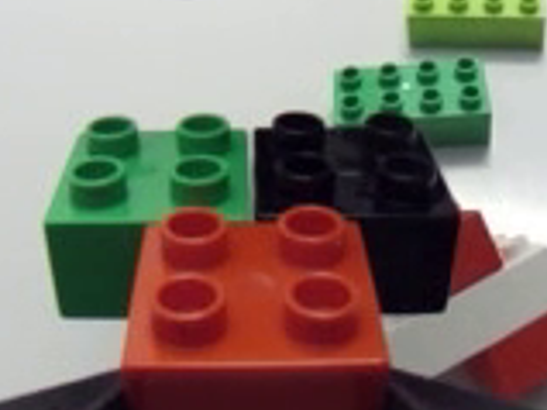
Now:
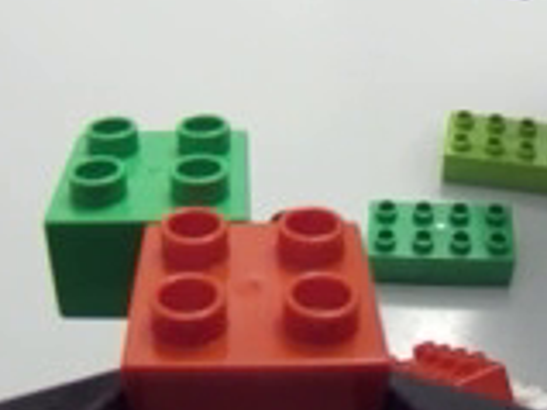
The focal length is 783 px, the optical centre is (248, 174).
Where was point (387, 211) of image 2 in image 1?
[350, 78]
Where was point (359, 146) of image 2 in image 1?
[320, 20]
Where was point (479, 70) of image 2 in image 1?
out of view
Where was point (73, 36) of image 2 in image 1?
out of view
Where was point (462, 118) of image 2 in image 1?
out of view
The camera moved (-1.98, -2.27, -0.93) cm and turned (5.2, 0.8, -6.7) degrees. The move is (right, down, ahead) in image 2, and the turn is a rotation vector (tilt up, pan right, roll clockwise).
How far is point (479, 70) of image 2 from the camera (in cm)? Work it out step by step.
In image 1: out of view, so can't triangulate
Depth by eye ≈ 42.8 cm
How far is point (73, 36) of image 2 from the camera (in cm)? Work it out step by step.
In image 1: out of view, so can't triangulate
Depth by eye ≈ 49.7 cm
